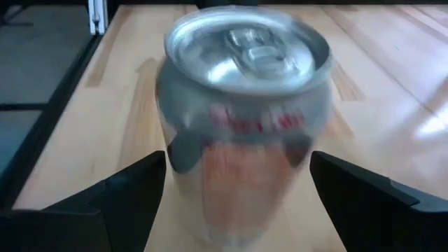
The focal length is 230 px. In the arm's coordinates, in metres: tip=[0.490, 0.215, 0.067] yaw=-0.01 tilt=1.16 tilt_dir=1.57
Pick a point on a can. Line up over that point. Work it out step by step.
Can: pixel (241, 105)
Where the gripper would land: (243, 162)
Offset right in the image ≈ -0.004 m
Offset up in the image ≈ -0.011 m, ignoring height (the point only appears above the landing spot because of the viewpoint)
Image right, in the arm's axes = (cos(yaw), sin(yaw)) = (cos(-0.01), sin(-0.01)) = (1.000, -0.010)
Image up, in the arm's axes = (-sin(yaw), cos(yaw)) = (0.010, 1.000)
Move = offset right × image right + offset up × image up = -0.004 × (1.000, -0.010) + (-0.011) × (0.010, 1.000) = (-0.004, -0.011) m
New position = tip + move = (0.490, 0.215) + (-0.004, -0.011) = (0.486, 0.204) m
Distance to move = √((-0.004)² + (-0.011)²) = 0.012 m
Lined up already (within 0.02 m)? 0.012 < 0.02, so yes
